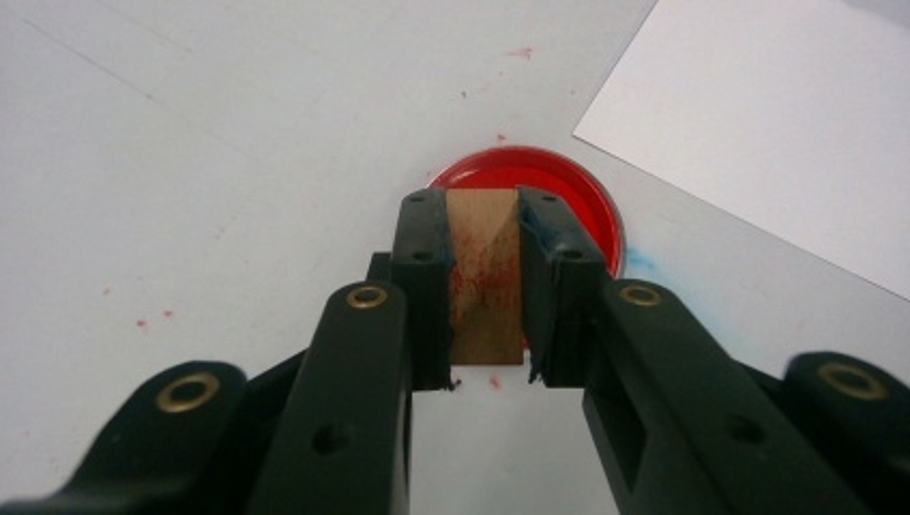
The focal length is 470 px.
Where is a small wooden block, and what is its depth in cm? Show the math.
Location: (483, 275)
Edges: (483, 188), (488, 364)
Apparent size = sqrt((488 - 483)^2 + (364 - 188)^2) = 176 px
True size: about 4.1 cm
Distance from the camera = focal length * true size / apparent size = 470 * 4.1 / 176 = 10.9 cm
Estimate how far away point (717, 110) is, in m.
0.185
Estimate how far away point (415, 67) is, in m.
0.211
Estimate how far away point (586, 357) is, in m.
0.088
